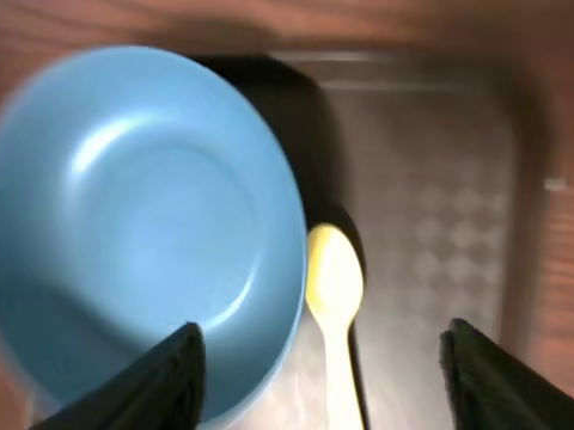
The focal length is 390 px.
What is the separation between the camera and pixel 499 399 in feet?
0.213

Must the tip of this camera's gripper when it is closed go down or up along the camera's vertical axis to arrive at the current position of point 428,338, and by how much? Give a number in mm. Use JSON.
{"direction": "down", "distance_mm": 31}

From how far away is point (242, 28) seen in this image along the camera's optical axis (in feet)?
0.739

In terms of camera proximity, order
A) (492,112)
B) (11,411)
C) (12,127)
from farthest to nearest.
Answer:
(11,411), (12,127), (492,112)

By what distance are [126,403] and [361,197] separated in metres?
0.165

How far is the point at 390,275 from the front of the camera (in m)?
0.205

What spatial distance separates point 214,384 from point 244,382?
30 millimetres

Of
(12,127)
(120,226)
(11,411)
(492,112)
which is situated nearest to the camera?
(492,112)

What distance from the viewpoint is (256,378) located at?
0.185 metres

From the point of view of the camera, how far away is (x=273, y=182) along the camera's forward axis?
0.200 metres

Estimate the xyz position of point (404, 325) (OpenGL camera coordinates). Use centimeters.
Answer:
(6.3, -5.9, -20.4)

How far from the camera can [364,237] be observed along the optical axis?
0.208 metres

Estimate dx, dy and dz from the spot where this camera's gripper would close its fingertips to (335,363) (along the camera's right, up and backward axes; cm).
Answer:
(1.9, -4.7, -11.5)

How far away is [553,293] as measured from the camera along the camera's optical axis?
0.180 metres

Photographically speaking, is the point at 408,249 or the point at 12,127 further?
the point at 12,127

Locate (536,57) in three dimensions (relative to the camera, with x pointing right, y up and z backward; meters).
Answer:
(0.121, 0.077, -0.178)

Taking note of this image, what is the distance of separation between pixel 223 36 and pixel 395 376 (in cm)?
21.6

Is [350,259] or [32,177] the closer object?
[350,259]

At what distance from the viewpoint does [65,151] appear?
0.244 metres

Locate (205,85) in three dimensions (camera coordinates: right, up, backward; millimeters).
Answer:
(-39, 63, -191)

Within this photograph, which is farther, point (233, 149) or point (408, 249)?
point (233, 149)

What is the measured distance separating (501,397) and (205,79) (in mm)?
173

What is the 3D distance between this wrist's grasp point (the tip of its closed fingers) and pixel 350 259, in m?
0.114

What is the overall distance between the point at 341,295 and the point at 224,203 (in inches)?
3.42

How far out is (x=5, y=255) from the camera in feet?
0.799

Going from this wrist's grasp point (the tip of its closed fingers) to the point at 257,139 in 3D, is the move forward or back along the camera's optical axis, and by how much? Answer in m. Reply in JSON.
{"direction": "forward", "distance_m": 0.097}

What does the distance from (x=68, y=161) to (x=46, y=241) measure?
54 mm
